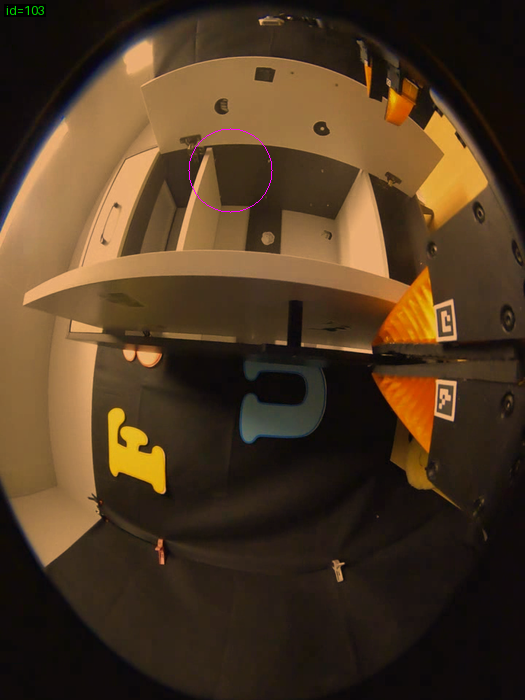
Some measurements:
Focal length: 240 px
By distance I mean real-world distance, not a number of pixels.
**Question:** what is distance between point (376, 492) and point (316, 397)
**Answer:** 43.1 cm.

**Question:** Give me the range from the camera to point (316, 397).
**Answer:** 74.5 cm.

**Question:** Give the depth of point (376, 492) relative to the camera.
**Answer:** 59.6 cm.

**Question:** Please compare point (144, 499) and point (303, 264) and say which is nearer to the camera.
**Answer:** Point (303, 264).

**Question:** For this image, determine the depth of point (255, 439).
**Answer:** 69.8 cm.

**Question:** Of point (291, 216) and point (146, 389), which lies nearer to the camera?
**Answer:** Point (291, 216).

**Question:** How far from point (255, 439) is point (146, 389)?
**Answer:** 46.9 cm.

